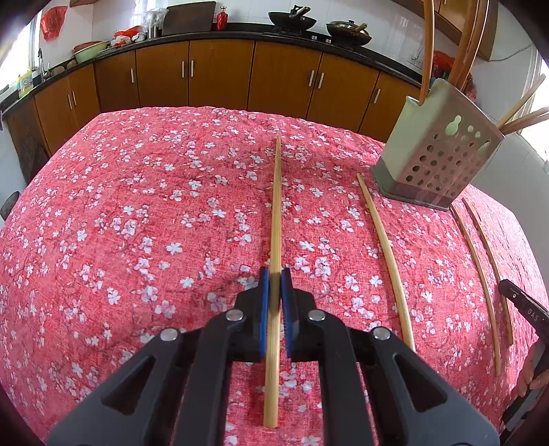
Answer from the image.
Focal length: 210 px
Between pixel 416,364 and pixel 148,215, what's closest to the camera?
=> That would be pixel 416,364.
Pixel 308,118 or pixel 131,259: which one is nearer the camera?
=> That's pixel 131,259.
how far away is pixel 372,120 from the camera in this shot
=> Estimated at 1232 millimetres.
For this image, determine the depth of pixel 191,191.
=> 172 millimetres from the camera.
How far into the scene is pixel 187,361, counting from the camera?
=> 61 millimetres, roughly.
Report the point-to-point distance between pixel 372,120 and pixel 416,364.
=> The distance is about 1552 millimetres.
